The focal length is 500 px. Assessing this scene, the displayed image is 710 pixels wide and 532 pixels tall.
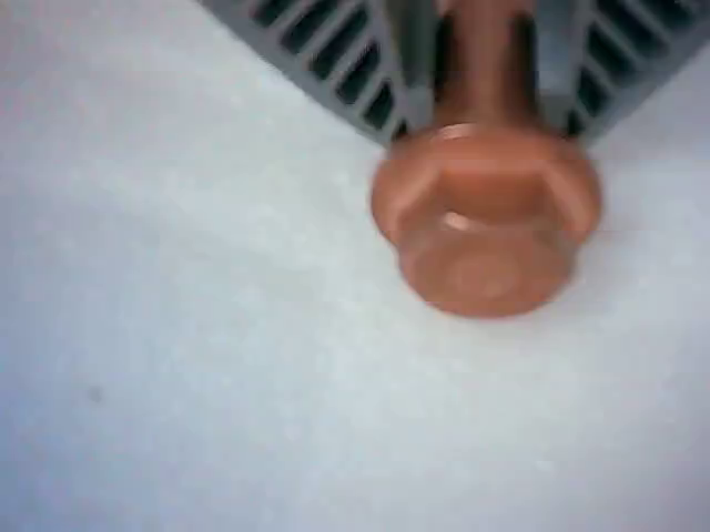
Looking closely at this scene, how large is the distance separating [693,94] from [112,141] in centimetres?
12.2

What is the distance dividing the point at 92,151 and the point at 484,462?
136 millimetres

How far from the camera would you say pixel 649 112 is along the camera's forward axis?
108 millimetres

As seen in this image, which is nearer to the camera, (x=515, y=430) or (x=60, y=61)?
(x=60, y=61)

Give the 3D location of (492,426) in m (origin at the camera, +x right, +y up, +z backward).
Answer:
(0.043, -0.049, -0.147)

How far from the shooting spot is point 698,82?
10.5 cm

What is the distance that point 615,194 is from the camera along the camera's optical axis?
11.6cm

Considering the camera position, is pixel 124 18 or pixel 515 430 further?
pixel 515 430

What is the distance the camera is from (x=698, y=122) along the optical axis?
10.8 cm

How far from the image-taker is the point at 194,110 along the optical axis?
0.339ft

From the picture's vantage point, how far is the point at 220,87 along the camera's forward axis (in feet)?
0.332

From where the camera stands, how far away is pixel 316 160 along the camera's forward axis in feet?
0.357

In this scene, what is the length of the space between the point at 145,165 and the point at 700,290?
0.137 meters

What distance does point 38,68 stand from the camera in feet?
0.321

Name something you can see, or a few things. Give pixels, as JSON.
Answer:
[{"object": "white mat", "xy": [168, 334]}, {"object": "copper bolt", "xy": [485, 222]}]

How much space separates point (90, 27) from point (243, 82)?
1.16 inches

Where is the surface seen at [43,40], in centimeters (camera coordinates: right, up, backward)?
(-5.6, 4.1, -9.5)
